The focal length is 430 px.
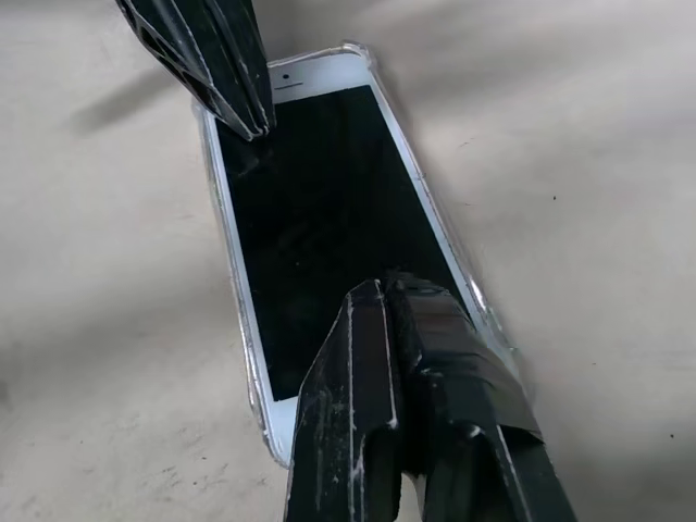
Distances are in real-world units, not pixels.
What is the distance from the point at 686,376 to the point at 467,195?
0.201ft

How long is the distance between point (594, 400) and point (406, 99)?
90mm

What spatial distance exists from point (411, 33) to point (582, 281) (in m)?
0.090

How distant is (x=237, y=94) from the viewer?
0.106 metres

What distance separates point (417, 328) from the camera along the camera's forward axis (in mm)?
67

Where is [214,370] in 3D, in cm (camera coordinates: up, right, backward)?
(-2.6, -3.0, -10.0)

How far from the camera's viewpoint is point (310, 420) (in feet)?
0.198

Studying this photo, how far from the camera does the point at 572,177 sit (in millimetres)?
109

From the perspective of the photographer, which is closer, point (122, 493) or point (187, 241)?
point (122, 493)

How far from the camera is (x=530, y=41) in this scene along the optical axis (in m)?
0.126

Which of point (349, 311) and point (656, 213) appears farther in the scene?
point (656, 213)

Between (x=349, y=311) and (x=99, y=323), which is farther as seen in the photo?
(x=99, y=323)

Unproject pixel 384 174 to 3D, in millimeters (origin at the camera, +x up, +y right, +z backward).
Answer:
(23, 11, -115)

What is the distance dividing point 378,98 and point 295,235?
0.161ft

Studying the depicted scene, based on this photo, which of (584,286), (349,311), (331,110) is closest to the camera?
(349,311)

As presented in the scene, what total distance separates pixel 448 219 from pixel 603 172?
41mm

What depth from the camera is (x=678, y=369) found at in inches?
3.49

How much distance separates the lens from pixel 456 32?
131 mm

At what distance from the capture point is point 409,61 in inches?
5.06

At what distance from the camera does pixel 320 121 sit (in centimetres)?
12.3

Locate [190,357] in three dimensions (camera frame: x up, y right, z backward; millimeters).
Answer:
(-23, -36, -102)

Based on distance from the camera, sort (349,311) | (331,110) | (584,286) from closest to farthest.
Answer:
(349,311), (584,286), (331,110)
